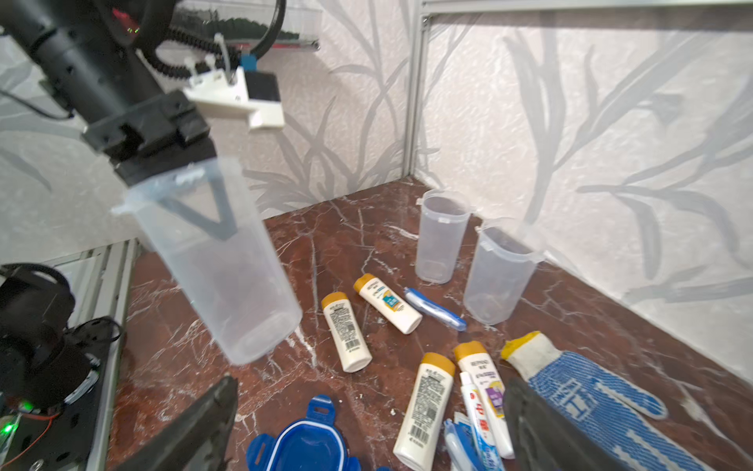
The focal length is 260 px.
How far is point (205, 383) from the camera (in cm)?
34.4
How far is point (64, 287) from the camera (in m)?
0.299
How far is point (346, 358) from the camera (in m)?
0.345
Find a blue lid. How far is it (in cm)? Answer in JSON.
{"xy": [310, 445], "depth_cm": 29.2}
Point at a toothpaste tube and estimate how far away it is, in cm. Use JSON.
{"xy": [471, 398], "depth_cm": 30.5}
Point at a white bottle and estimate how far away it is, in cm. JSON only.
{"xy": [401, 314], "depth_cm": 39.7}
